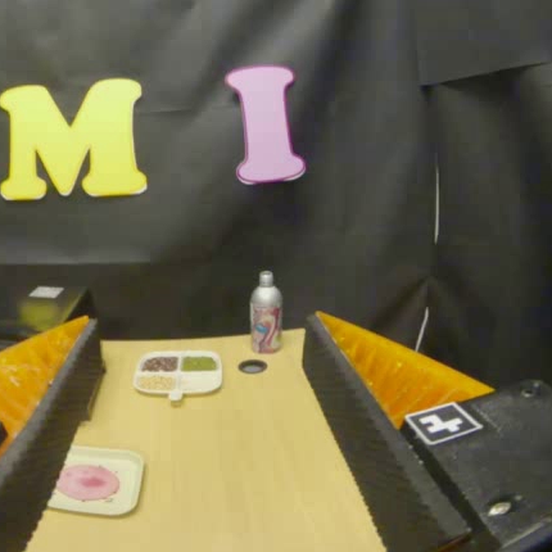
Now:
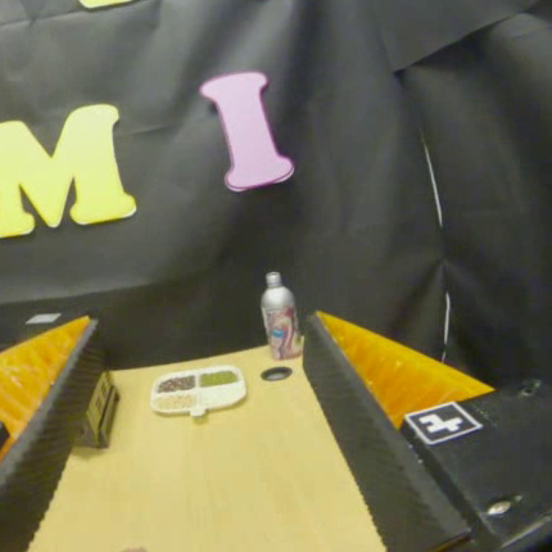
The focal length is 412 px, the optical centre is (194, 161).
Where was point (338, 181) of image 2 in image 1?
[345, 185]
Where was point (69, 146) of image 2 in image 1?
[89, 118]
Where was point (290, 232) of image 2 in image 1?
[291, 229]
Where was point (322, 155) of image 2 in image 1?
[335, 158]
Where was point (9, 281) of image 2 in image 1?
[16, 243]
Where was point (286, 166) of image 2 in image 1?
[298, 165]
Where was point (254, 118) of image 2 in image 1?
[275, 114]
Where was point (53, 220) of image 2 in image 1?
[64, 188]
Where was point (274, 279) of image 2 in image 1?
[266, 278]
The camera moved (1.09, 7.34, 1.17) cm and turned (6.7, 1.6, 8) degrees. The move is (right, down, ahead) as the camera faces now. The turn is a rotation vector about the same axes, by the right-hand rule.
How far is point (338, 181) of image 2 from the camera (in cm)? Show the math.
Match in image 1: (345, 185)
Lens distortion: too large to triangulate
Depth by eye ≈ 95.6 cm
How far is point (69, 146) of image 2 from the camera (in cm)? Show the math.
Match in image 1: (89, 118)
Lens distortion: too large to triangulate
Depth by eye ≈ 91.6 cm
